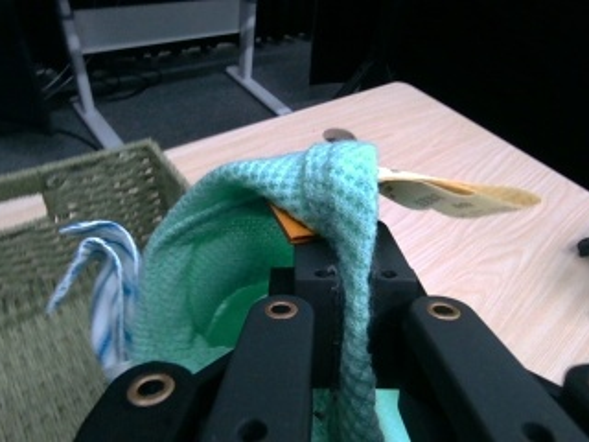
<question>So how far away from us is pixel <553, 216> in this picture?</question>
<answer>0.524 metres</answer>
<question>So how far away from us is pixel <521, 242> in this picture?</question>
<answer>0.481 metres</answer>
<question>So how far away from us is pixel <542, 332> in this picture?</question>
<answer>0.390 metres</answer>
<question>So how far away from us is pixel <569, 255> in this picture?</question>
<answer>0.476 metres</answer>
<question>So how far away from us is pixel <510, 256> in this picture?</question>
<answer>0.459 metres</answer>
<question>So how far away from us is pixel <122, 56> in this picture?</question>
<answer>2.013 metres</answer>
